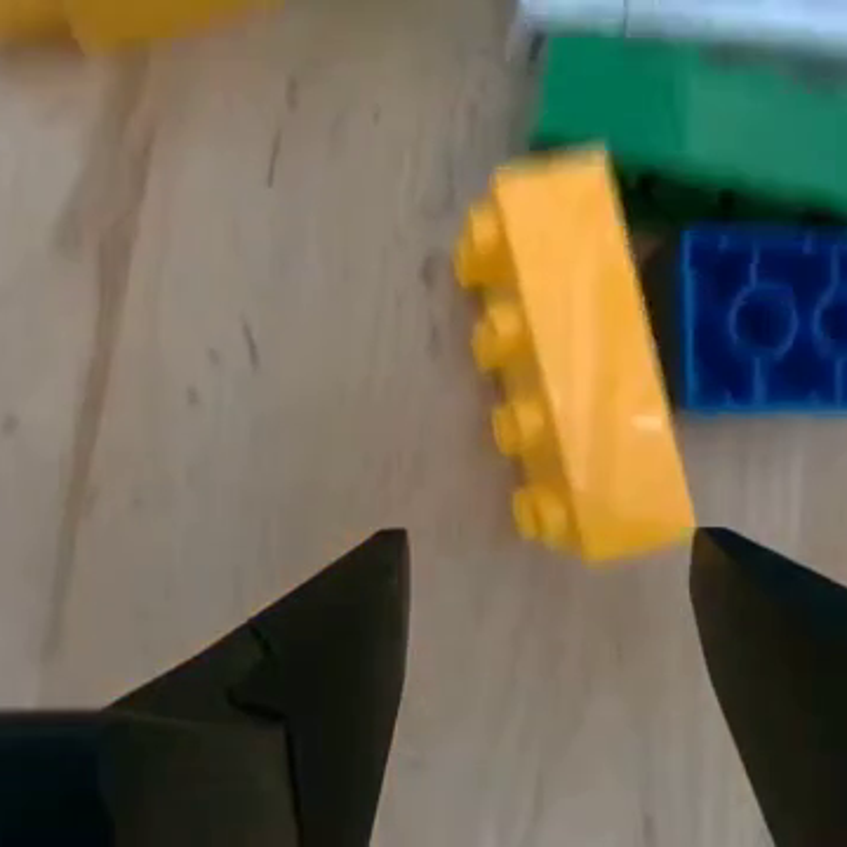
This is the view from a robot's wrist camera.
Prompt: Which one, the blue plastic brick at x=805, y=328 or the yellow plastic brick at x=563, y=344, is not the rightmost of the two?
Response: the yellow plastic brick

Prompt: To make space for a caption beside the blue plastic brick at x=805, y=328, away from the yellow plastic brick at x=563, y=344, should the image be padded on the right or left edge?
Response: right

